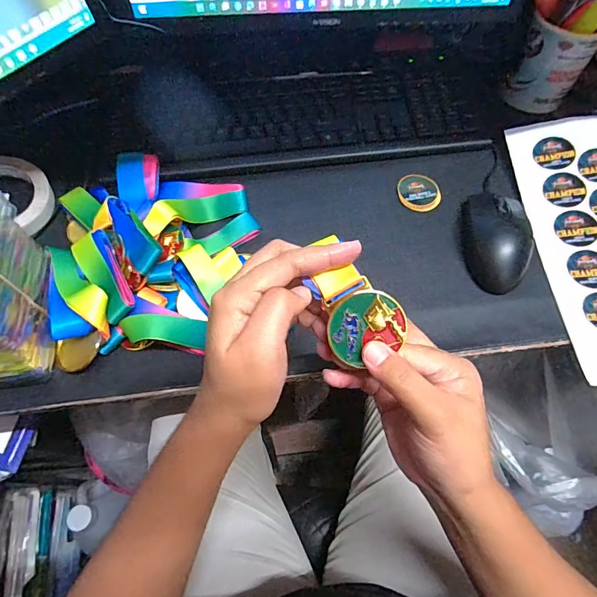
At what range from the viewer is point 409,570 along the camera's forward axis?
1.384 feet

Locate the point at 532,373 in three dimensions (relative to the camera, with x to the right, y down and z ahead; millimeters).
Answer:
(359, 116, 614)

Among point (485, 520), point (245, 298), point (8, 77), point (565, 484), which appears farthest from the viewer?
point (565, 484)

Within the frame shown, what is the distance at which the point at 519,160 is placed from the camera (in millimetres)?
455

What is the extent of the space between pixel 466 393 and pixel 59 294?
33.1 cm

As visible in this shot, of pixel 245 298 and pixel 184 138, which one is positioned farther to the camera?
pixel 184 138

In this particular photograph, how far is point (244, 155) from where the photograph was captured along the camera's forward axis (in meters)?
0.452

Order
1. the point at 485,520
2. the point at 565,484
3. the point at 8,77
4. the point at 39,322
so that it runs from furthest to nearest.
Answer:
the point at 565,484 > the point at 8,77 > the point at 39,322 > the point at 485,520

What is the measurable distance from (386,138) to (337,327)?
0.310 meters

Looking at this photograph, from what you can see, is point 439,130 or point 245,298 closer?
point 245,298

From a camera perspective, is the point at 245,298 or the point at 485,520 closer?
the point at 245,298

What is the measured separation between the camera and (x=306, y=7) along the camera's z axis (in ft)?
1.409

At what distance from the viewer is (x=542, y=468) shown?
57.0 centimetres

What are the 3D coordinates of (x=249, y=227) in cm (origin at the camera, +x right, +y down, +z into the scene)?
(-5.1, -7.5, 41.8)

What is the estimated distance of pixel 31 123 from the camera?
0.411 m

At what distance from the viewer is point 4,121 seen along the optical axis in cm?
39.3

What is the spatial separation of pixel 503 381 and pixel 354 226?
41.1cm

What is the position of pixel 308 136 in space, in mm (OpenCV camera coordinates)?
(11, -184, 454)

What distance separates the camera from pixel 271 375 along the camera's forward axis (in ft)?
0.696

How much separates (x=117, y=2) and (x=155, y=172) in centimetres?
17.2

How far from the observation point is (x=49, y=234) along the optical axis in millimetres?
414

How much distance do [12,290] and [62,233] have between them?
0.465 ft

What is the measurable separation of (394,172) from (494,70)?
198 millimetres
